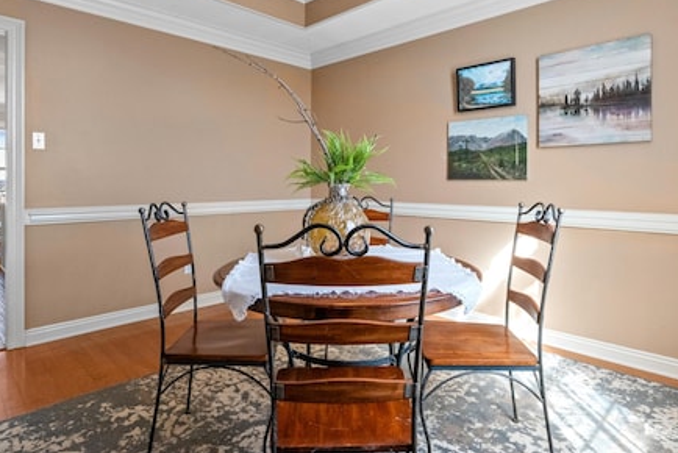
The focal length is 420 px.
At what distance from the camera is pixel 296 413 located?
1348 millimetres

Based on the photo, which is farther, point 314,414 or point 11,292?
point 11,292

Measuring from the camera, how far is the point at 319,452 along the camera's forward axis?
1183mm

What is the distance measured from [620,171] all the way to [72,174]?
3.64m

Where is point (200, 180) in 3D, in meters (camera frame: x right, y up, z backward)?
(-1.21, 0.42, -3.67)

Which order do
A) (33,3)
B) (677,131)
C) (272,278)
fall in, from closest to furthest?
1. (272,278)
2. (677,131)
3. (33,3)

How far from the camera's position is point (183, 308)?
378 cm

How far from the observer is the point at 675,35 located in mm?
2243

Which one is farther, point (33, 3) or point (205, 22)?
point (205, 22)

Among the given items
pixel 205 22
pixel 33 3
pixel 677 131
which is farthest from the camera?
pixel 205 22

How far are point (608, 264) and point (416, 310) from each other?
200cm

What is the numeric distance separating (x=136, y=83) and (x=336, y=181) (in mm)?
2325

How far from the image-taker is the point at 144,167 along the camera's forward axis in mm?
3329

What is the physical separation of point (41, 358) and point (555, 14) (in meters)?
3.97

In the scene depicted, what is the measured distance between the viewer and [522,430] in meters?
1.97

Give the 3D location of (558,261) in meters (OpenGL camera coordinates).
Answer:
(1.46, -0.22, -2.84)

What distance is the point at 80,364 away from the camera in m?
2.65

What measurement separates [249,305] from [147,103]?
99.2 inches

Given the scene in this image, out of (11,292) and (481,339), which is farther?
(11,292)

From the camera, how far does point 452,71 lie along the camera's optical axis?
3239 mm

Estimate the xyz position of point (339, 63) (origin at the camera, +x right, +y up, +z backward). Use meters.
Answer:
(0.01, 1.65, -4.09)

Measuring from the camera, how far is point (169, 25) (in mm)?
3310

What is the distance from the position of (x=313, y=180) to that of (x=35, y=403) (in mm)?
1810
